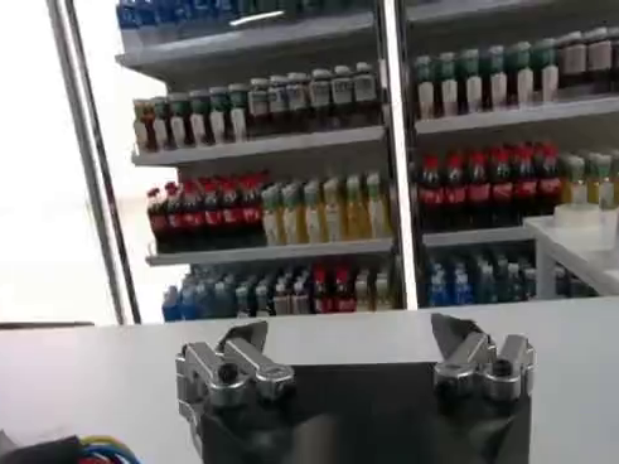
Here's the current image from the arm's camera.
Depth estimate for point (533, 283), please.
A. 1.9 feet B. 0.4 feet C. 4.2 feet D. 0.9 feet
C
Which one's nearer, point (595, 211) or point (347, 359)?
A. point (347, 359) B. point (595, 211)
A
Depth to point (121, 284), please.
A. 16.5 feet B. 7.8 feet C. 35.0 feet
B
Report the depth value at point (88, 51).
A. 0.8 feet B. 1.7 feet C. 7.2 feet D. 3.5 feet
C
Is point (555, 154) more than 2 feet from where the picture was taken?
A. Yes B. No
A
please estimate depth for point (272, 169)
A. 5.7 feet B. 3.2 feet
A
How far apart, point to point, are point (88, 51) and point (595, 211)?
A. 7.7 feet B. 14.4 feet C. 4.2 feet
A
